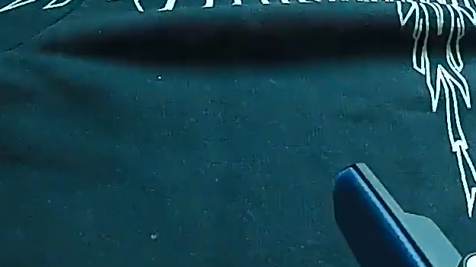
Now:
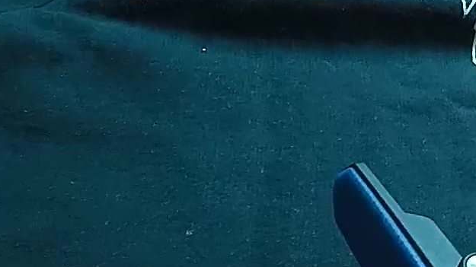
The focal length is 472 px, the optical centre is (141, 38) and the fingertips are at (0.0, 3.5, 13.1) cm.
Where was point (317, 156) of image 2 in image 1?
[265, 165]
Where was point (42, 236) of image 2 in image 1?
[23, 251]
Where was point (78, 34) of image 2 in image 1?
[46, 72]
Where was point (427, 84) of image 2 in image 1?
[369, 92]
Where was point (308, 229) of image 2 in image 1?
[260, 229]
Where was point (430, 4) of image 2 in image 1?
[368, 19]
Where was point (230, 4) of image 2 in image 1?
[182, 35]
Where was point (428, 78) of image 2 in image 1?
[370, 87]
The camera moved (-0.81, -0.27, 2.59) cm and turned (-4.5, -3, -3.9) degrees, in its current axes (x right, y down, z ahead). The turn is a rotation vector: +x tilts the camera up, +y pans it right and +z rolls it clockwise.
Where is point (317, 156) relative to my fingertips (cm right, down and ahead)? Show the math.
In image 1: (265, 165)
Lens distortion: too large to triangulate
Estimated depth ≈ 18.4 cm
Right of the camera ≈ 7.4 cm
Down from the camera ≈ 5.0 cm
From the fingertips = (right, down, depth) − fingertips = (7.4, 5.0, 18.4) − (0.0, 3.5, 13.1) = (7.4, 1.5, 5.3) cm
Between the fingers? no
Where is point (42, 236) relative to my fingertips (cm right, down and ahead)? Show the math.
In image 1: (23, 251)
Lens distortion: too large to triangulate
Estimated depth ≈ 16.4 cm
Right of the camera ≈ -3.7 cm
Down from the camera ≈ 7.5 cm
From the fingertips = (right, down, depth) − fingertips = (-3.7, 7.5, 16.4) − (0.0, 3.5, 13.1) = (-3.7, 4.0, 3.3) cm
Between the fingers? no
